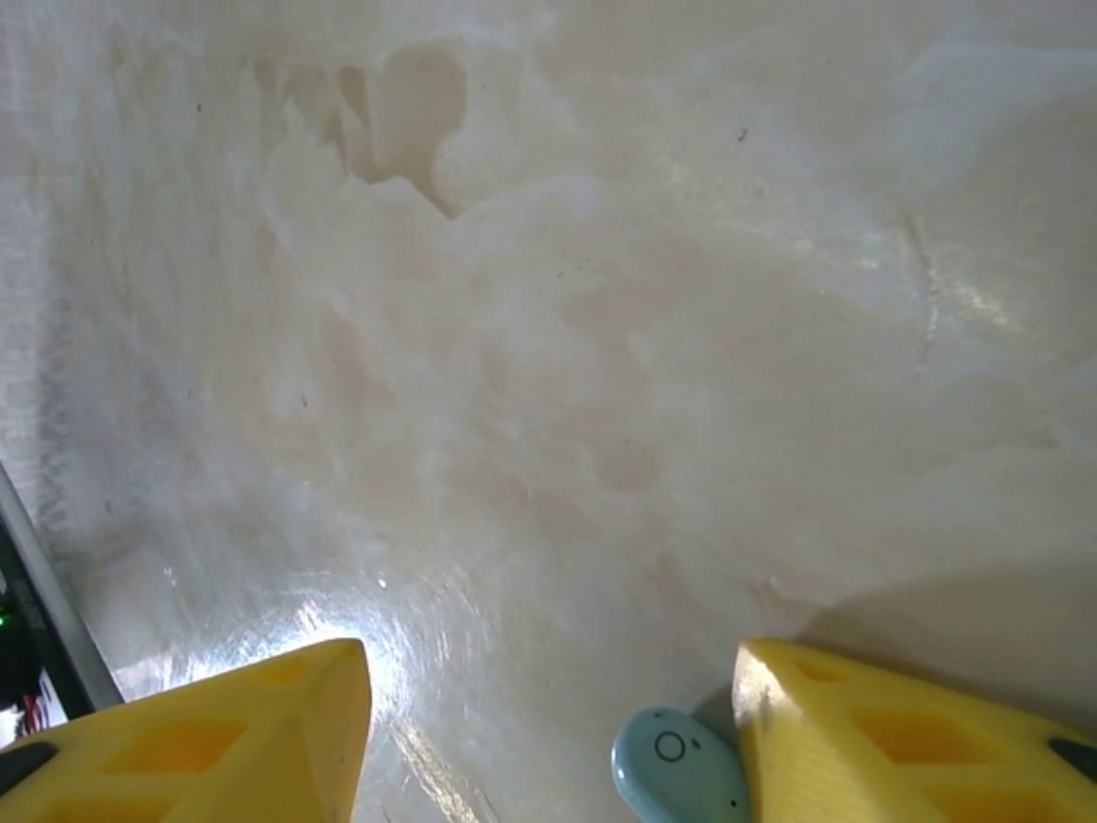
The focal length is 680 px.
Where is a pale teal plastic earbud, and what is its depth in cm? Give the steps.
Location: (676, 772)
Edge pixels: (612, 765), (741, 765)
Size in the image = 741 - 612 = 129 px
Physical size ≈ 1.8 cm
Depth = focal length × physical size / size in the image = 680 × 1.8 / 129 = 9.5 cm
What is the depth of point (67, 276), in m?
0.274
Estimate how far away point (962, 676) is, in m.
0.076
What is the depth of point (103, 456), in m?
0.275
